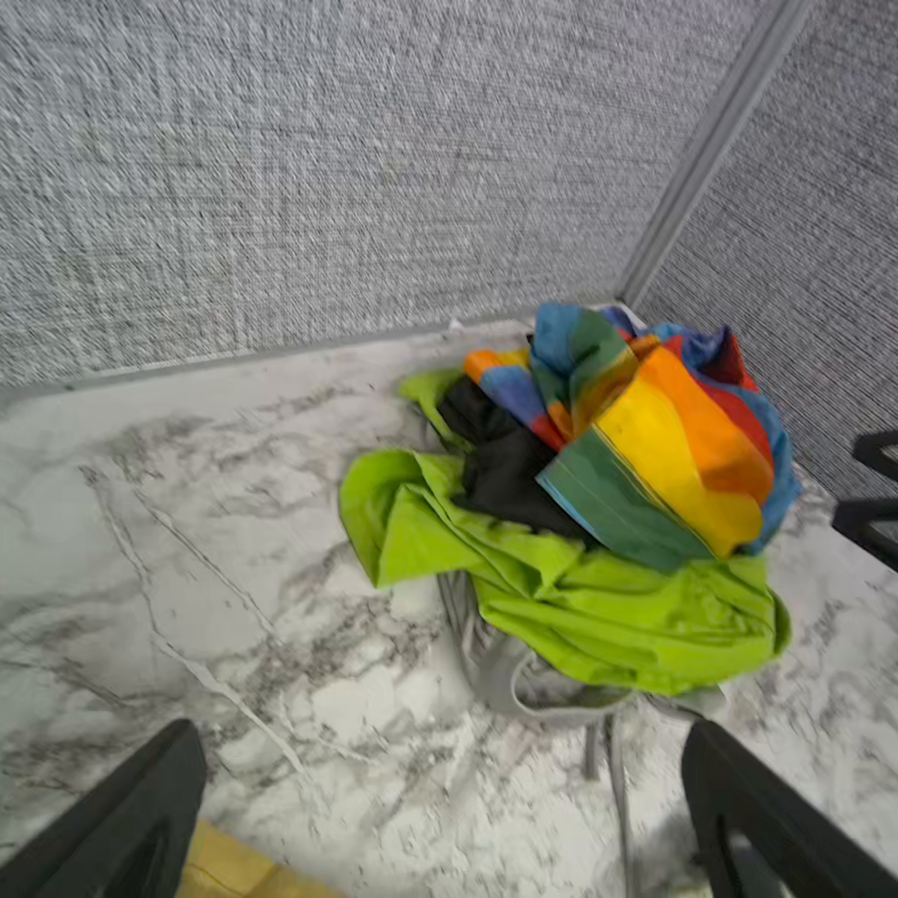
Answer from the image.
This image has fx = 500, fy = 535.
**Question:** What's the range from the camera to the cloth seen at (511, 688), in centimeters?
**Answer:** 33.2

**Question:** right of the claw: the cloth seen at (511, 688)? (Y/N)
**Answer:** Y

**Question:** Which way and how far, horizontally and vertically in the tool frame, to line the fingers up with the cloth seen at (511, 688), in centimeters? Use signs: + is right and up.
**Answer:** 5.0, -18.8

